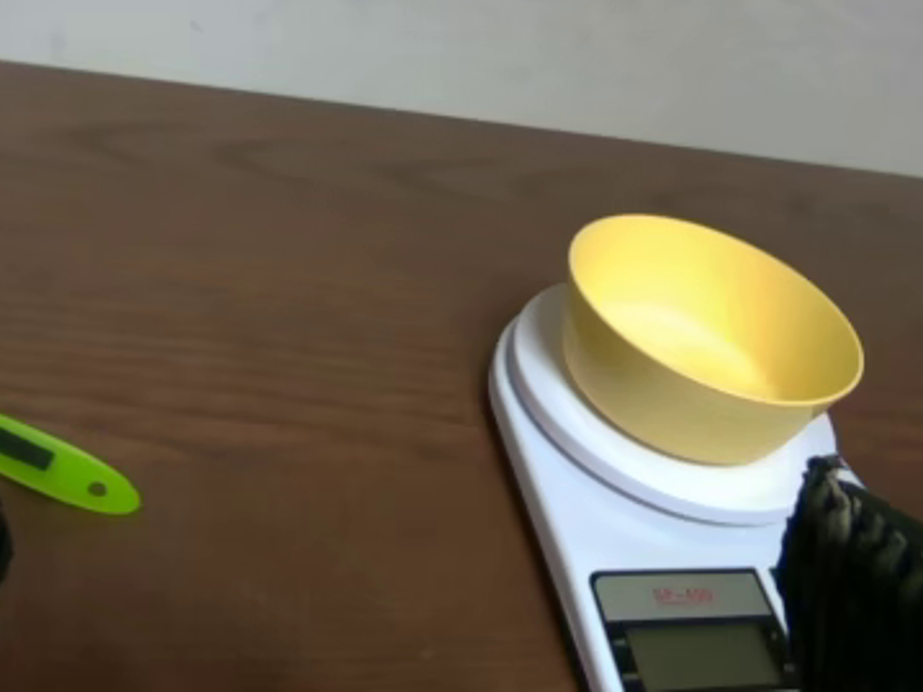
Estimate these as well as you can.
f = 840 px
**Is the yellow bowl @ (713, 353) located at a straight-line distance of at most 100 millimeters from the gripper's fingertips? Write 1 for yes and 0 for no.**
0

**Can you tell me whether moving the gripper 400 millimeters forward would leave its fingertips short of the white scale @ (662, 526)? Write 1 for yes and 0 for no.**
0

**Tell me whether the yellow bowl @ (713, 353) needs to go down or up in the image to reach the white scale @ (662, 526).**
down

